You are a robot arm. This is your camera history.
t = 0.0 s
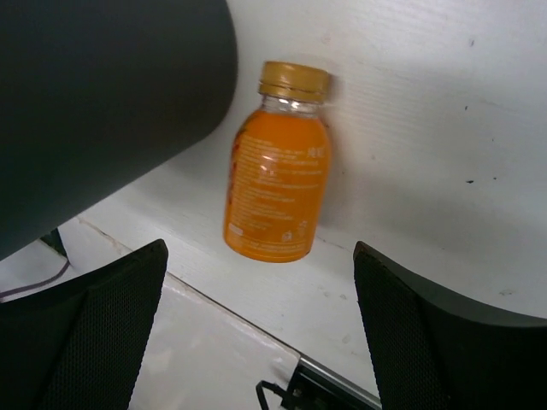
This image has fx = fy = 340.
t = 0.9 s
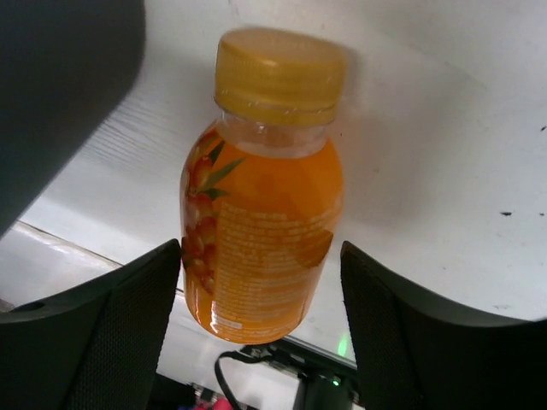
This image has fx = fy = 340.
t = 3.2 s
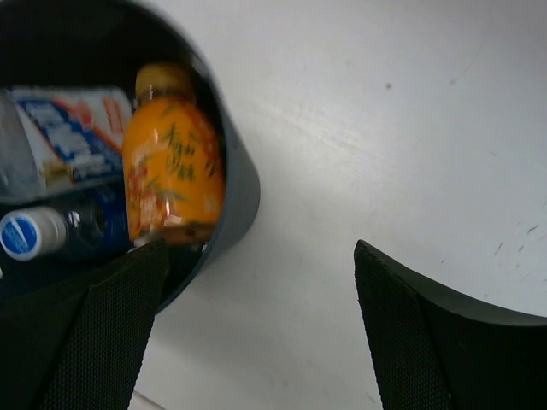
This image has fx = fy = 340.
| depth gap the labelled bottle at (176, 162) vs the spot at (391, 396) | 9.4 cm |
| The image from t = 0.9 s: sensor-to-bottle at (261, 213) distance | 10.5 cm |
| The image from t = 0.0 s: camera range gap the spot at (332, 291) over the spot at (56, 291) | 20.7 cm |
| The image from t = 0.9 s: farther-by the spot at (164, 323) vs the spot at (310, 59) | 3.2 cm |
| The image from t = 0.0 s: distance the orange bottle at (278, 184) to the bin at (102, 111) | 9.5 cm |
